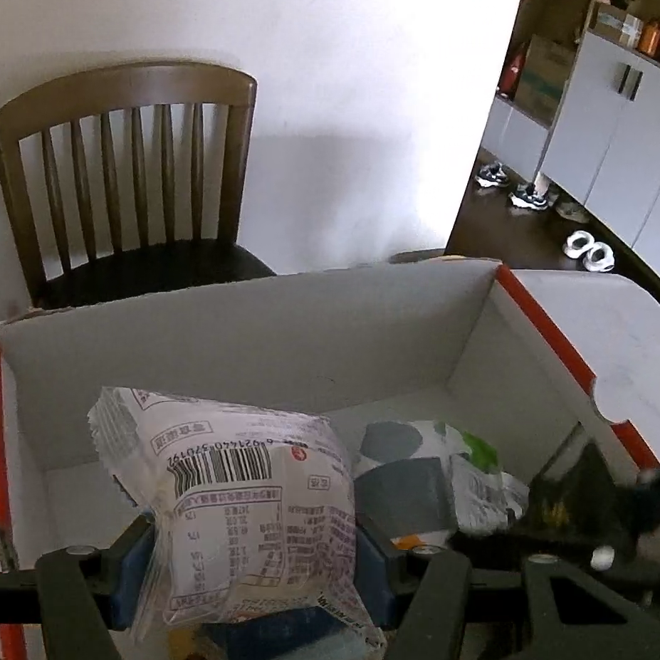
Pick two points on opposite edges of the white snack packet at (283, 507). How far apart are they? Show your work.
Actual size ≈ 5.0 cm
Edges: (157, 531), (353, 495)
Size in the image = √((353 − 157)² + (531 − 495)²) = 199 px
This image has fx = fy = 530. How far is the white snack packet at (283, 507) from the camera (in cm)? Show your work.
Depth = focal length × actual size / size in the image = 530 × 5.0 / 199 = 13.3 cm
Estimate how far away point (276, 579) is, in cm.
12.4
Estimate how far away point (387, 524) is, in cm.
25.4
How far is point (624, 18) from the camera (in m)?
1.394
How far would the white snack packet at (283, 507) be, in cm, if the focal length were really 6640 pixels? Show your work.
Depth = focal length × actual size / size in the image = 6640 × 5.0 / 199 = 166.8 cm
